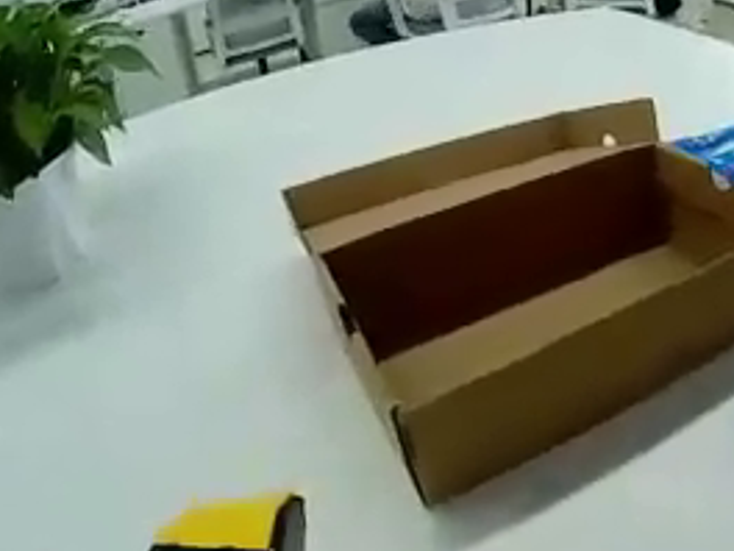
What's the z-distance of the surface at [407, 190] from the camera? [centimeters] Digits only.
Answer: 55.0
If I'm looking through this camera, how far away is the surface at [729, 510]? [centimeters] Digits only.
Answer: 26.2
Report the depth value at the surface at [193, 51]. [centimeters] Digits only.
Answer: 301.0
I want to know how far the surface at [176, 268] is from the camera. [centimeters] Digits only.
Answer: 60.0
Estimate the distance from the camera to the surface at [198, 393]. [centimeters] Digits only.
Answer: 44.3
I want to know how far the surface at [685, 521] is from the camera. [centimeters] Digits only.
Answer: 26.7
